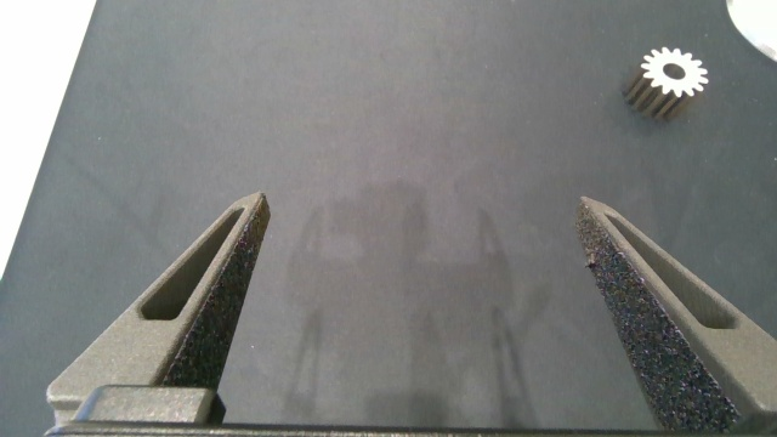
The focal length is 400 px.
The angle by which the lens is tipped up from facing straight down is 22°.
